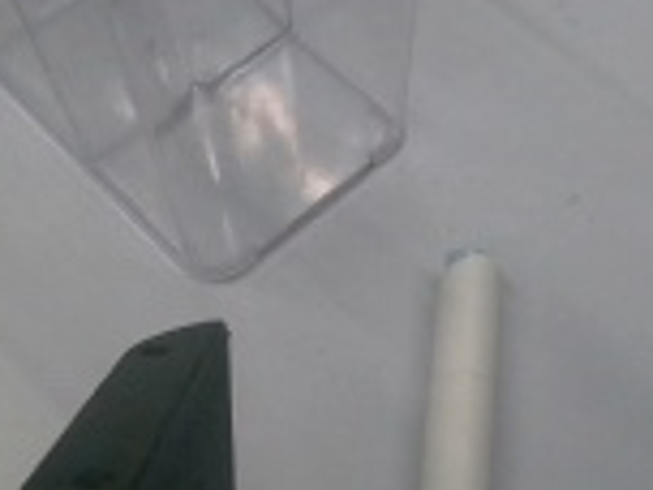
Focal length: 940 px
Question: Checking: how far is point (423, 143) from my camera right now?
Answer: Depth: 21.7 centimeters.

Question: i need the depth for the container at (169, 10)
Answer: 13.0 centimeters.

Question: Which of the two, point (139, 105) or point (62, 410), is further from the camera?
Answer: It's point (62, 410).

